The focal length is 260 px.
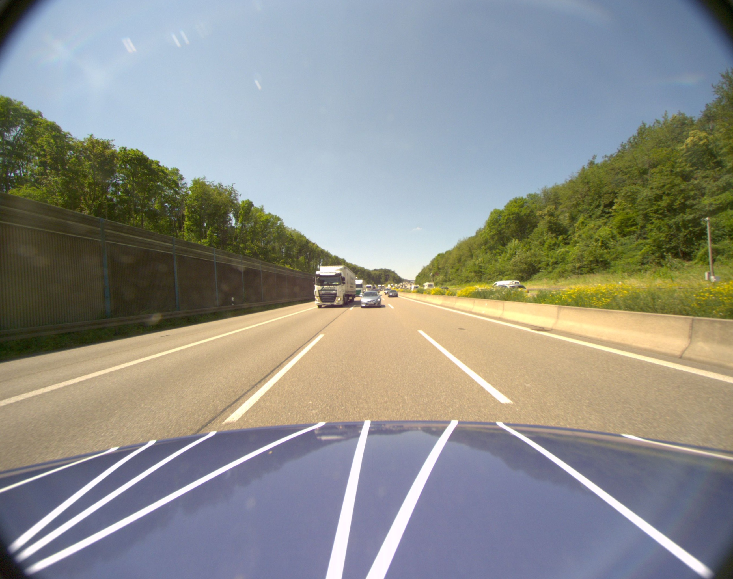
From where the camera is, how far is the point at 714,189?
26560 millimetres

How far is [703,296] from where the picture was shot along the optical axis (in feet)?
17.3

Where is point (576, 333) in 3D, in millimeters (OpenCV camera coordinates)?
(6091, 1199, 7529)

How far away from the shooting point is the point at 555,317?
852cm

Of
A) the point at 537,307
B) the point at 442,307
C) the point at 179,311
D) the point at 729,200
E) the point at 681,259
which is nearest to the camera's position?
the point at 537,307

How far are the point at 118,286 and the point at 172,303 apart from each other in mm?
3201

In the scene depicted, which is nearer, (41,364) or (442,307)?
(41,364)

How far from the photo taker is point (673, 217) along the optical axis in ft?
98.3

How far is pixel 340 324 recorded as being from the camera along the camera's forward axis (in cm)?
1233

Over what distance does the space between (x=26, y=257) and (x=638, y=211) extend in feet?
201

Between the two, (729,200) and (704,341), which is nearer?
(704,341)

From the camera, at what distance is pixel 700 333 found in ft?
15.7

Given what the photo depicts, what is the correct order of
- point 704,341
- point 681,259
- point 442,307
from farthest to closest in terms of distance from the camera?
point 681,259, point 442,307, point 704,341

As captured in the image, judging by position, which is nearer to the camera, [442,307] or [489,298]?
[489,298]

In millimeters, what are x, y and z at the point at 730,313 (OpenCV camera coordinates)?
(6664, 383, 4731)

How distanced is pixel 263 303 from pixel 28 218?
1557 centimetres

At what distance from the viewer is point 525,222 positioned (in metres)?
70.4

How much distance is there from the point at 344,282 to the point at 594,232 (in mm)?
45071

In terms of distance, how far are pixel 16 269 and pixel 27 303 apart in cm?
115

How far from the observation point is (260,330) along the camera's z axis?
11.3m

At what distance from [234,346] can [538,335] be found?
9878mm

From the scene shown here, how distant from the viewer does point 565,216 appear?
2205 inches

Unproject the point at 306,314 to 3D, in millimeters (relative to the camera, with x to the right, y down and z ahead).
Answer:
(-4316, 1591, 18221)
